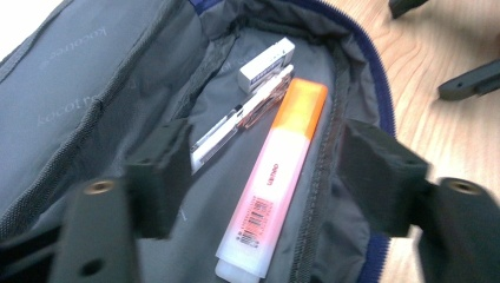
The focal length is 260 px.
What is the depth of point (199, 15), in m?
0.175
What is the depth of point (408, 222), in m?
0.074
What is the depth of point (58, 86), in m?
0.136
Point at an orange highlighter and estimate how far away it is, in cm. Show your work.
Pixel: (277, 177)
Endpoints: (251, 172), (294, 187)
Size in pixels = sqrt((294 - 251)^2 + (187 - 172)^2) = 46 px
Actual size ≈ 2.4 cm
Depth = focal length * actual size / size in pixels = 260 * 2.4 / 46 = 13.6 cm
